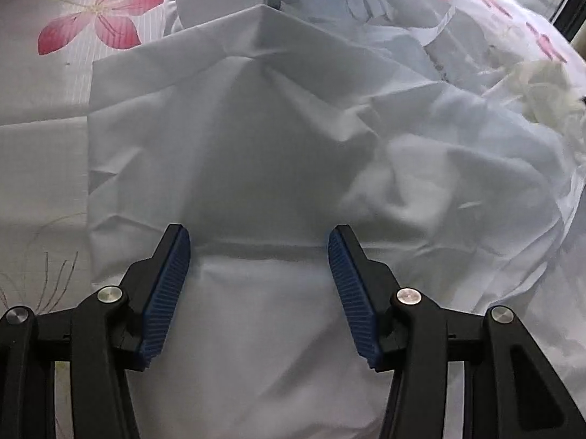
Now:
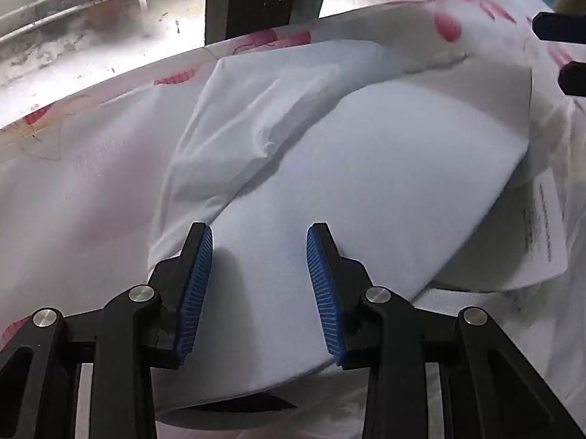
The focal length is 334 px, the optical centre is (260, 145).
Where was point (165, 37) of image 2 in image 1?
hidden
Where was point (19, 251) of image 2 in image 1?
out of view
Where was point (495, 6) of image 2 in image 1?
[496, 5]
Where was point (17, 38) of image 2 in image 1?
out of view
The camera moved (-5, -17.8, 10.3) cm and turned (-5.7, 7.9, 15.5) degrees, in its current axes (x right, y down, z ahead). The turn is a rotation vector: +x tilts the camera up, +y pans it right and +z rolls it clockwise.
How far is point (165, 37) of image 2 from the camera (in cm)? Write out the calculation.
Same point in image 1: hidden, so can't triangulate
Estimated depth ≈ 127.9 cm
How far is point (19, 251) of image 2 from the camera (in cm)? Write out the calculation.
Same point in image 1: out of view, so can't triangulate
Estimated depth ≈ 11.0 cm
